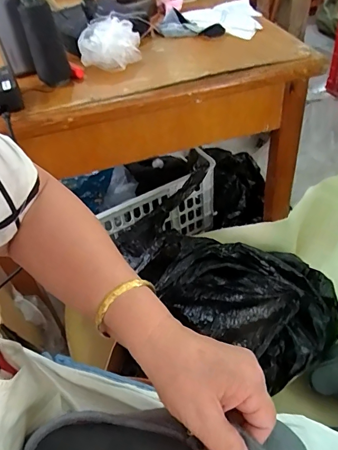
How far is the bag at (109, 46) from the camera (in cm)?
60.7
